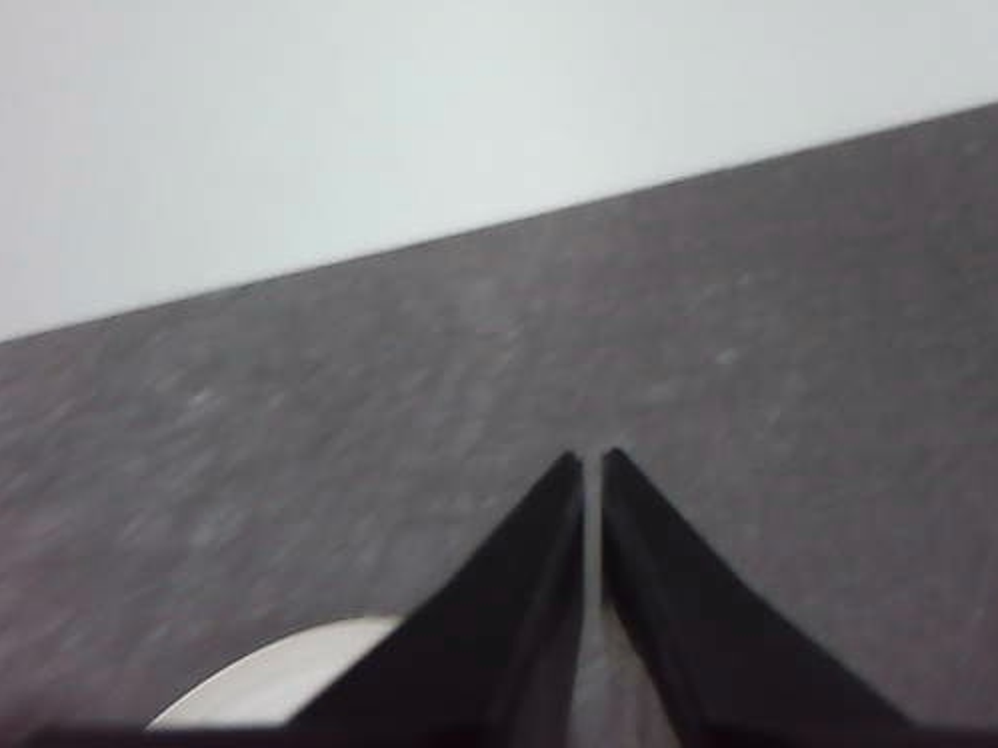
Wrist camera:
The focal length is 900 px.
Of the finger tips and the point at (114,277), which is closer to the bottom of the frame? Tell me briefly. The finger tips are closer to the bottom edge than the point at (114,277).
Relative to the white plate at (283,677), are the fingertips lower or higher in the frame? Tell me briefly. In the frame, the fingertips appear higher than the white plate at (283,677).
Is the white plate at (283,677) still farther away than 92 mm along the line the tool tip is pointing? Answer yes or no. yes
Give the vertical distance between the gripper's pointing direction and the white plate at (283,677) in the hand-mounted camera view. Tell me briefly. 242 mm down in the tool frame.
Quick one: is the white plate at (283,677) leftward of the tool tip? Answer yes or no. yes
